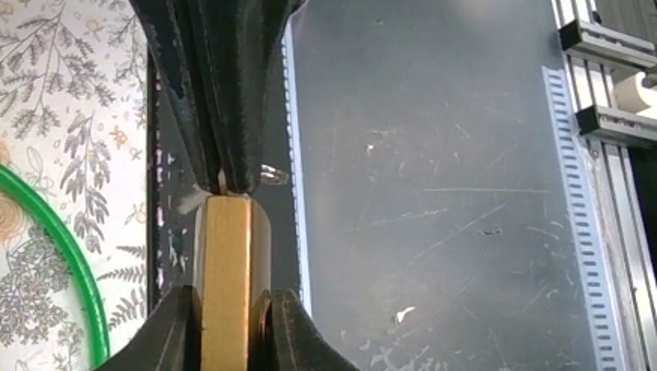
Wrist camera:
Depth-wise, which is further back, the spot at pixel (567, 268) or the spot at pixel (71, 125)?
[a] the spot at pixel (71, 125) [b] the spot at pixel (567, 268)
[b]
Find the distance between the spot at pixel (567, 359) and the camera.
[a] 41.0 cm [b] 66.5 cm
[b]
Check whether the distance from the camera to the spot at pixel (421, 253) is below 110 cm.
[a] No [b] Yes
[b]
What's the as-the-crow-flies distance from the spot at pixel (615, 45) to the spot at pixel (567, 268)?
[a] 47.6 cm [b] 30.5 cm [c] 74.4 cm
[b]
How far is the spot at pixel (615, 45) from me, looking through this camera?
[a] 10.0 cm [b] 41.4 cm [c] 20.3 cm [d] 84.2 cm
[d]
Length of the straight line joining the spot at pixel (421, 253) and the spot at pixel (630, 159)?
[a] 57.0 cm [b] 37.2 cm [c] 24.3 cm
[b]
What's nearer the camera in this picture, the spot at pixel (630, 159) or the spot at pixel (408, 104)?
[a] the spot at pixel (630, 159) [b] the spot at pixel (408, 104)
[b]
